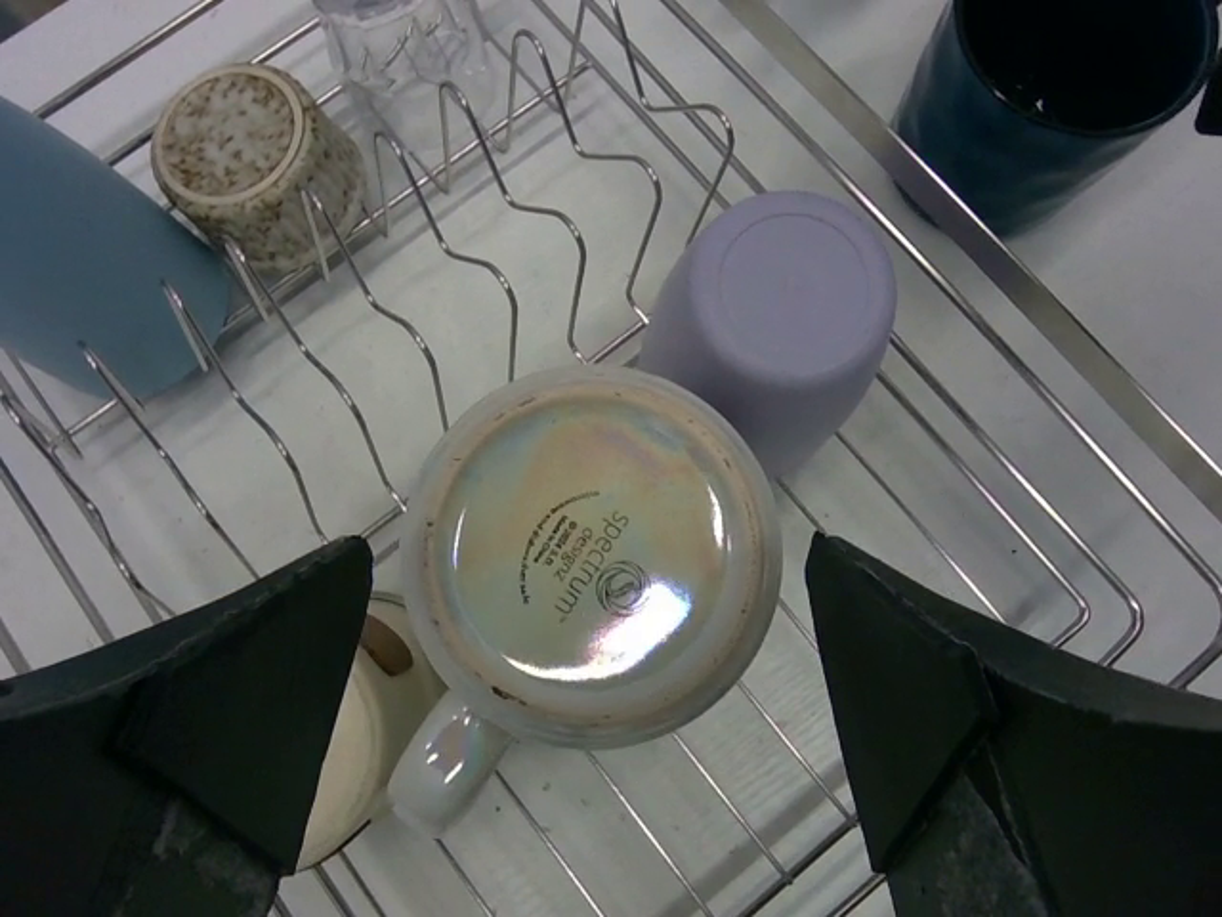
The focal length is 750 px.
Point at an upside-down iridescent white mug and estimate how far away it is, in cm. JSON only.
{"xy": [592, 554], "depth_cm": 16.6}
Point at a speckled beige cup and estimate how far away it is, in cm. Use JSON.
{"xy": [249, 153], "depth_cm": 27.3}
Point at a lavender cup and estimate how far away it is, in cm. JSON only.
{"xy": [776, 316], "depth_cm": 18.4}
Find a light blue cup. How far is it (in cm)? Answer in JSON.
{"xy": [86, 249], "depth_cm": 23.4}
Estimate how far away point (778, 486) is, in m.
0.311
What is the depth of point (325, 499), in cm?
31.3
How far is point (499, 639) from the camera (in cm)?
16.1
